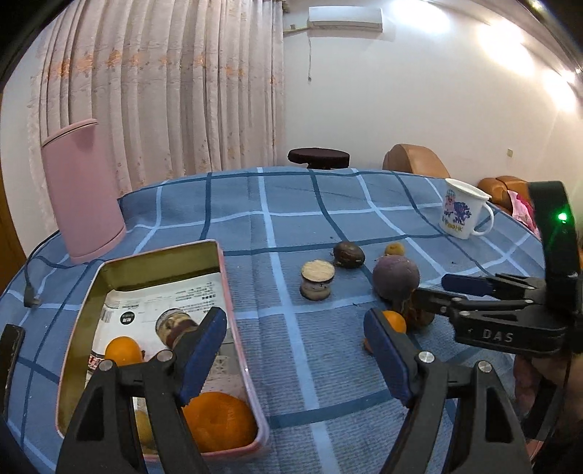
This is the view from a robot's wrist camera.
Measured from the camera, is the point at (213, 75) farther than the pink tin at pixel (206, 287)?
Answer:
yes
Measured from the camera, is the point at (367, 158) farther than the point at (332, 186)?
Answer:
yes
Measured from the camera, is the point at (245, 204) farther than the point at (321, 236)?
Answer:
yes
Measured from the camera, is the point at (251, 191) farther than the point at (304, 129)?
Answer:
no
